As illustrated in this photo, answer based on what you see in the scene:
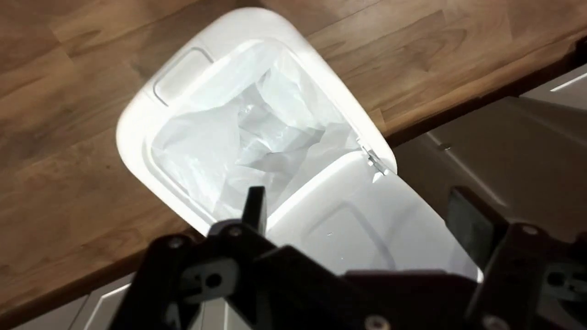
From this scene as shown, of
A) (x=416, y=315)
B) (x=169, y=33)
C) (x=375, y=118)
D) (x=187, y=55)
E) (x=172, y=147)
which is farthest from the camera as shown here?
(x=375, y=118)

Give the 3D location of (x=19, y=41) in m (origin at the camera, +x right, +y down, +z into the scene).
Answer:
(-0.730, -0.330, 0.889)

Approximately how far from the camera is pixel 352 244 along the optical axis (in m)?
0.48

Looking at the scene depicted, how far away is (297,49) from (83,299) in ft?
3.40

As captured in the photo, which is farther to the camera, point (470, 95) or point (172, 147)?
point (470, 95)

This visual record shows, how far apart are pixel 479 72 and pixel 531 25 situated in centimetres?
21.0

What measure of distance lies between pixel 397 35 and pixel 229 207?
77.2cm

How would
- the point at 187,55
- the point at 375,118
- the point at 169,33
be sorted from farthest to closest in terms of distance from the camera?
the point at 375,118
the point at 169,33
the point at 187,55

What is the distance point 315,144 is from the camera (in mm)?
689

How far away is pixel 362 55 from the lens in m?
1.04

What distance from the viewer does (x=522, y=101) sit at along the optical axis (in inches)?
38.89

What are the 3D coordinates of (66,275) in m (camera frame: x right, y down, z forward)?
(-0.785, 0.376, 1.155)

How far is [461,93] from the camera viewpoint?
114.1 centimetres

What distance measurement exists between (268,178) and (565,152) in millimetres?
643

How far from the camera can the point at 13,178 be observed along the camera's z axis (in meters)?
1.01

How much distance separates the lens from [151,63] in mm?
958

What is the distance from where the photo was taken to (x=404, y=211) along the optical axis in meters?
0.45

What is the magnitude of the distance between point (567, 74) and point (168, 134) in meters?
1.17

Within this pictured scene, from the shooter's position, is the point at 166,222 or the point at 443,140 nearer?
the point at 443,140

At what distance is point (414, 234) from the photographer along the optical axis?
0.42 m

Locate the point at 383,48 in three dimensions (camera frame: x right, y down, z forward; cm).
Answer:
(27.2, -36.6, 104.6)

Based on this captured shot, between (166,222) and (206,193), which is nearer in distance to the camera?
(206,193)

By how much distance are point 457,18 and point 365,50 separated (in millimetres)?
306
